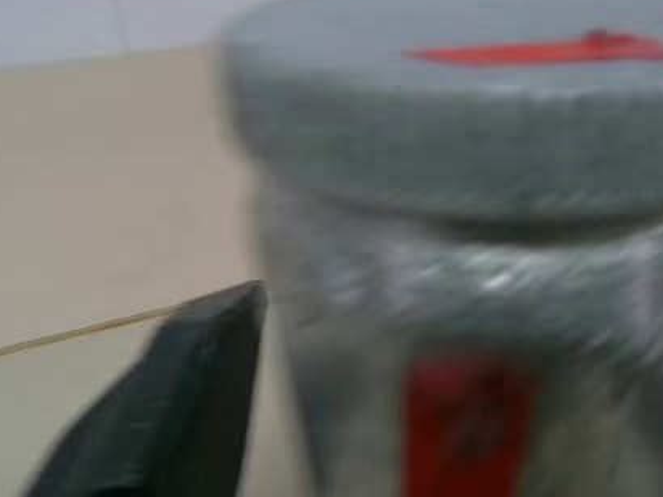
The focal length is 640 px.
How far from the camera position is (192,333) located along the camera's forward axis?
0.079 meters

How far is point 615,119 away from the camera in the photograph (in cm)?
4.7

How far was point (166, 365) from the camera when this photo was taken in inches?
2.91

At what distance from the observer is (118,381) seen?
6.5 centimetres

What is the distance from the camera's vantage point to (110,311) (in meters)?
0.226

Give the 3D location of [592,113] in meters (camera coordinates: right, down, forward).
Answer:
(0.020, -0.010, 0.046)

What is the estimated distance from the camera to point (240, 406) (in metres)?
0.073

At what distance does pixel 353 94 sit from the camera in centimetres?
5.0

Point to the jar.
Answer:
[498,412]

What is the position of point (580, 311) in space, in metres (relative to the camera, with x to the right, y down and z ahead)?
(0.021, 0.005, 0.052)

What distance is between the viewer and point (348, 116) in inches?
2.01
